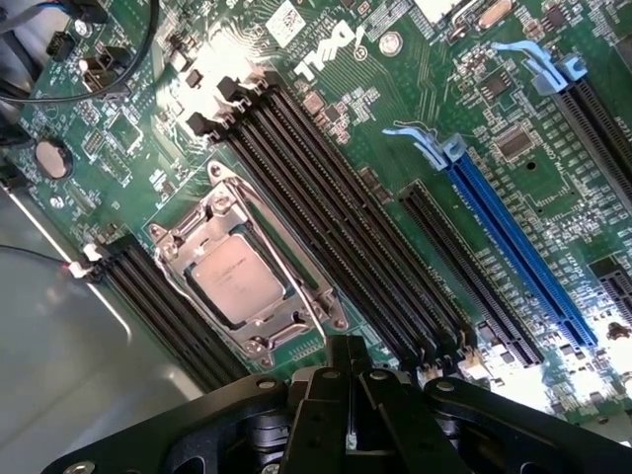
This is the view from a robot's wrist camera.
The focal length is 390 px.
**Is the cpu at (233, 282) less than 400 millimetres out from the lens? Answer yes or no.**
yes

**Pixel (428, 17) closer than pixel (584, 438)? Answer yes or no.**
no

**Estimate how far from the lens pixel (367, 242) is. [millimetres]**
168 millimetres

